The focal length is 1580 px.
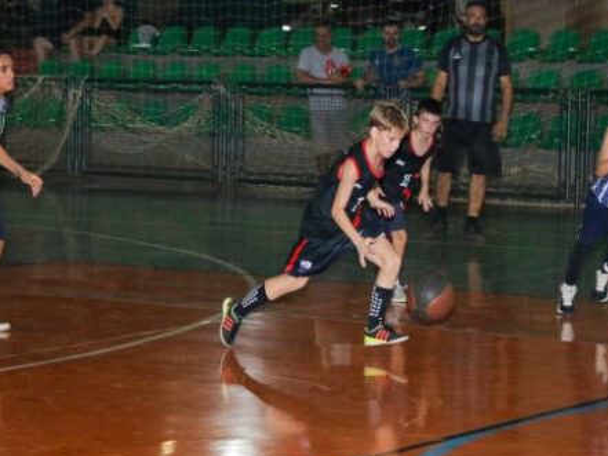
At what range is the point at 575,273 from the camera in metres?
11.7

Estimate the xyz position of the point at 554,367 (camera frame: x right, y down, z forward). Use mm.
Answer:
(1517, 842, 9607)

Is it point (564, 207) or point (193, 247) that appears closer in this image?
point (193, 247)

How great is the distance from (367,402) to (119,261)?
6188 millimetres

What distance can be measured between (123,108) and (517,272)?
10366 millimetres

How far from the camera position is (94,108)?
76.1ft

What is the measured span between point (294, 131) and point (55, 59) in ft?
16.2

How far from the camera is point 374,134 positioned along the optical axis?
9785 millimetres

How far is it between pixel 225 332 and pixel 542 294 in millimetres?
3525

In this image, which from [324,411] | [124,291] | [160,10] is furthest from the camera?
[160,10]

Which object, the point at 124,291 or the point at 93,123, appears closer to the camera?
the point at 124,291

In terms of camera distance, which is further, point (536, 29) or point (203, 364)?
point (536, 29)

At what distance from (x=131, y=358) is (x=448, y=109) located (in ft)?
26.5

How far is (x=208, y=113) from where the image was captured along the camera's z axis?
22.3 meters

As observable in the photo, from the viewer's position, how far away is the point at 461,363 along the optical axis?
9.73m

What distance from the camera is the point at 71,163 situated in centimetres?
2330

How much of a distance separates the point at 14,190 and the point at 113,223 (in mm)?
4312

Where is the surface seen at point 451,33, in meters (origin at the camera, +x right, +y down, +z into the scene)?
(2.04, -2.69, 22.00)

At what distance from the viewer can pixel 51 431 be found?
7690mm

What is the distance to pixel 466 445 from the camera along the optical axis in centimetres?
756

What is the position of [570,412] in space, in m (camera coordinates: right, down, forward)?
(1.39, 0.97, 8.32)

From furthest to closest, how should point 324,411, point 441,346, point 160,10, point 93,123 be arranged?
point 160,10
point 93,123
point 441,346
point 324,411

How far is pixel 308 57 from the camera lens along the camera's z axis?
21.1m
